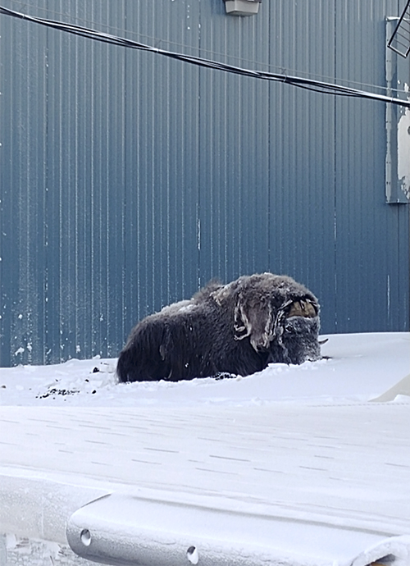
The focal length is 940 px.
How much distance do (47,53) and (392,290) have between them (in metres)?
6.51

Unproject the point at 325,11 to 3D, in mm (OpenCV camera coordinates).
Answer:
(1771, -3996, 13852)

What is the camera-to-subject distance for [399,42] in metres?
13.3

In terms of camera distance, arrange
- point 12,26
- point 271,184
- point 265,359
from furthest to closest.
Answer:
1. point 271,184
2. point 12,26
3. point 265,359

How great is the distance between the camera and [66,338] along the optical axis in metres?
11.4

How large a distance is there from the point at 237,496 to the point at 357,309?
1294 centimetres

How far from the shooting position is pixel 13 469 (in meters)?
1.70

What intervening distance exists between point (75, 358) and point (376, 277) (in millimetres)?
5254

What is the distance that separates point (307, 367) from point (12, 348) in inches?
162

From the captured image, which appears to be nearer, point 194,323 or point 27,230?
point 194,323

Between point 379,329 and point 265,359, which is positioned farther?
point 379,329

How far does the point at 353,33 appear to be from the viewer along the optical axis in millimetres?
14172

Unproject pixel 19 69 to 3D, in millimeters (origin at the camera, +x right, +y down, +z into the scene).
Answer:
(-2192, -2521, 11086)

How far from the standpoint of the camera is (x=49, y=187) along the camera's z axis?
11.3 meters

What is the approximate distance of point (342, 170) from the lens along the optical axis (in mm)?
14102

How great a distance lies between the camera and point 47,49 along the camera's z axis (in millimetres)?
11281

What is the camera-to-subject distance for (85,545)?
53.1 inches

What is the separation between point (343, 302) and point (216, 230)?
2.50m

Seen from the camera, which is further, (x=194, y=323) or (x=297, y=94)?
(x=297, y=94)

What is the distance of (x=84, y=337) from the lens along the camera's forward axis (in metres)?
11.6

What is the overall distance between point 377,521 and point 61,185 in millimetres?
10406

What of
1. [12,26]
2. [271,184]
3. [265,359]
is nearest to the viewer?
[265,359]

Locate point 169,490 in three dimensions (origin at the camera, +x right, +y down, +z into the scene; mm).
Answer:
(-57, 333, 1507)
